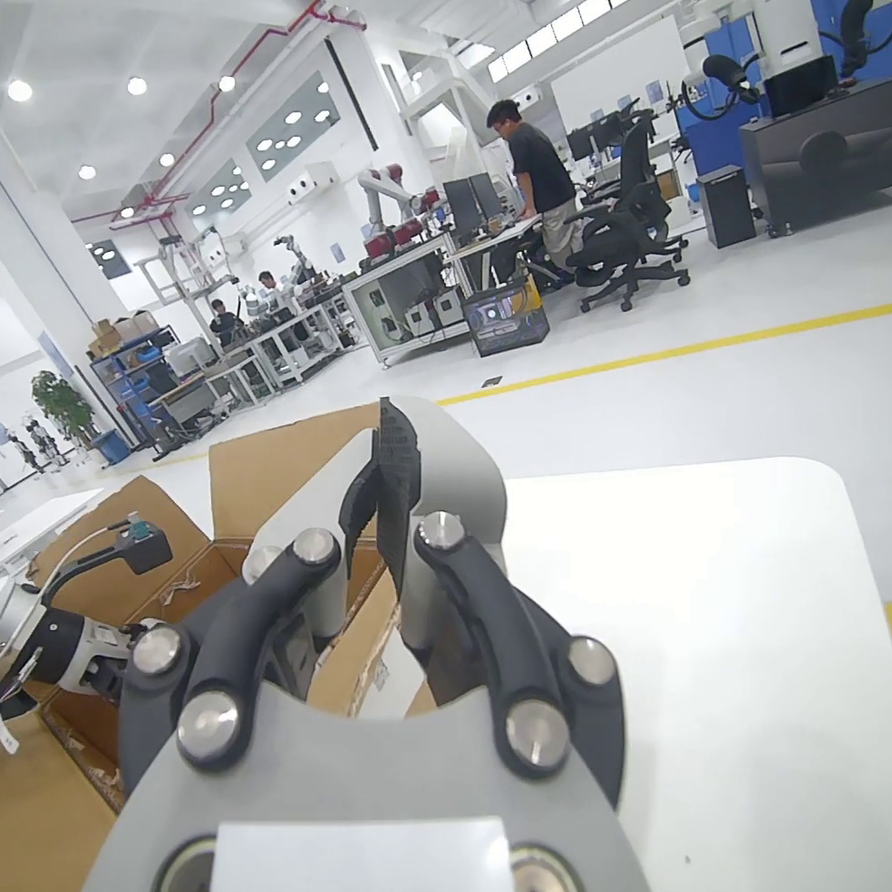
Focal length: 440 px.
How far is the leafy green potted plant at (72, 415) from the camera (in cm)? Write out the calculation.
Physical span ≈ 88.7 cm
Endpoints: (37, 375), (93, 439)
Apparent span = √((93 − 37)² + (439 − 375)²) = 85 px
Distance from the camera = focal length × physical span ÷ apparent span = 440 × 88.7 ÷ 85 = 459.2 cm
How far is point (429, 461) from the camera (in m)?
0.10
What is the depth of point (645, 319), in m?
2.36
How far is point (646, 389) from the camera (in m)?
1.80
